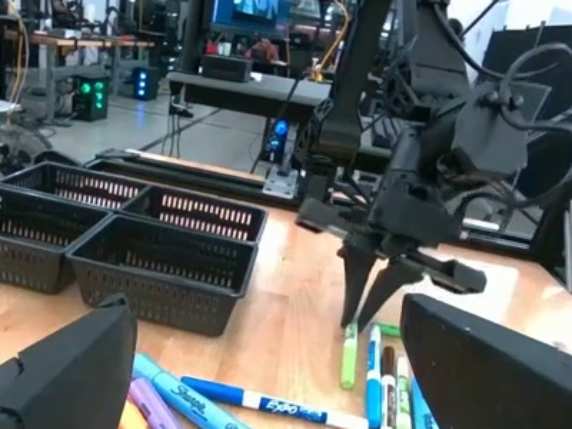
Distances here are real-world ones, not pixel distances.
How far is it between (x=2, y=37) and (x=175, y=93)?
305.1cm

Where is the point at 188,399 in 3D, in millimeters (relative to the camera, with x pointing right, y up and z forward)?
(-65, -123, 296)

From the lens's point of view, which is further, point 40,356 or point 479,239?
point 479,239

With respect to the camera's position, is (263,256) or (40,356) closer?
(40,356)

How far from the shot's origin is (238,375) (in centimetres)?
35.3

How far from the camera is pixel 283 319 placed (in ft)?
1.464

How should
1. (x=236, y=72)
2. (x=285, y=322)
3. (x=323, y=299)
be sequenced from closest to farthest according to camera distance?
(x=285, y=322) < (x=323, y=299) < (x=236, y=72)

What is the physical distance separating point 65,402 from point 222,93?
1100 mm

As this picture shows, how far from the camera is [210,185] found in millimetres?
771

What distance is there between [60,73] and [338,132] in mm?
3836

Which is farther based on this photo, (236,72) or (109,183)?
(236,72)

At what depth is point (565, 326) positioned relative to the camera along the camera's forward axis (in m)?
0.564

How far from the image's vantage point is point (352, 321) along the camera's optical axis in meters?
0.450

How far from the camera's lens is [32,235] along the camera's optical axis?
1.584ft

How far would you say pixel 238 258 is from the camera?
1.541 ft

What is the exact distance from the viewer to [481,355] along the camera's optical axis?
0.270 feet

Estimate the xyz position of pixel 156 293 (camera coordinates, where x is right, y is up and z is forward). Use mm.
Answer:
(-108, -66, 372)

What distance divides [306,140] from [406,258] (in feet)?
1.124

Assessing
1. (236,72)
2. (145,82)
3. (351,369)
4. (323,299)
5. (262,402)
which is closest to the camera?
(262,402)

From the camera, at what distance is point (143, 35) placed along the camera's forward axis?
4387 mm

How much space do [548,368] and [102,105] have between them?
457.9cm

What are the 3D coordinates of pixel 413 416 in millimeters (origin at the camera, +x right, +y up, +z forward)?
(93, -150, 353)

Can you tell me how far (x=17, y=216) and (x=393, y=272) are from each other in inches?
15.80
